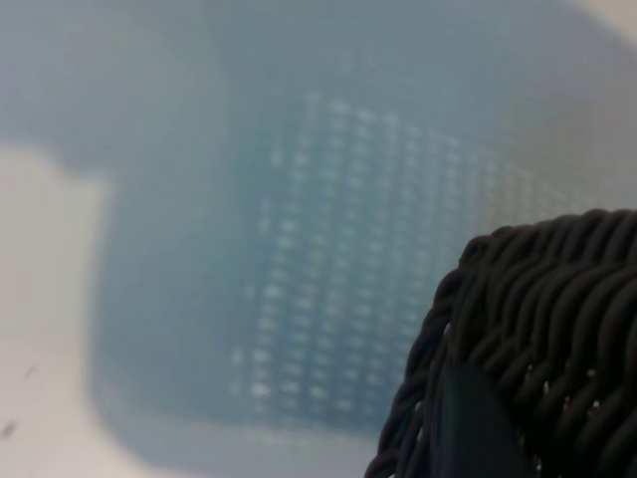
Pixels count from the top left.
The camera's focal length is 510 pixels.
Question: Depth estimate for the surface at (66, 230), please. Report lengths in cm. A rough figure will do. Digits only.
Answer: 17

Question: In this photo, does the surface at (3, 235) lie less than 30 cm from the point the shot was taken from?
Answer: yes

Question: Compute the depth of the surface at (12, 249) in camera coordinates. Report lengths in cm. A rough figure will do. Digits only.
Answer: 16

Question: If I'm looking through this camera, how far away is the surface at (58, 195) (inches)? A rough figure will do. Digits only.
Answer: 6

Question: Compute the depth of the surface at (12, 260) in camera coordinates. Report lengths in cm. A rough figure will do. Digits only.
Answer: 16

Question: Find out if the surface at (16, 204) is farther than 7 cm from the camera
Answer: yes

